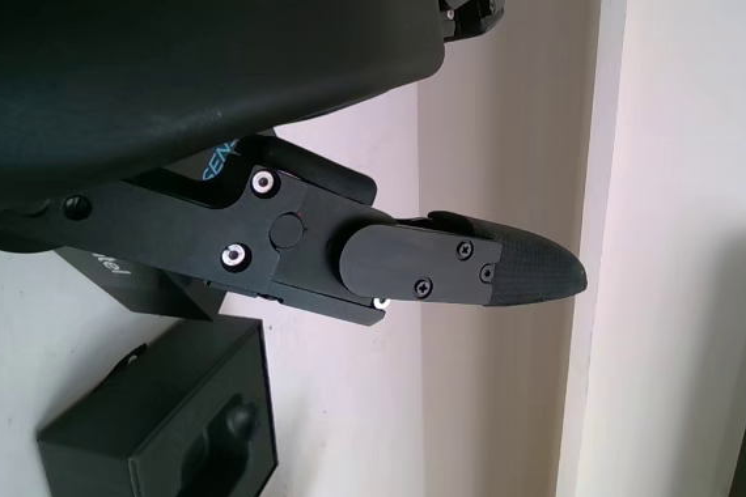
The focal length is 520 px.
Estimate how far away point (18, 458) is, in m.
0.118
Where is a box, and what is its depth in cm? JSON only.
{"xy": [181, 430], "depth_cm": 12.6}
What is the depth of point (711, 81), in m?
0.396
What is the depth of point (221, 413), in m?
0.142
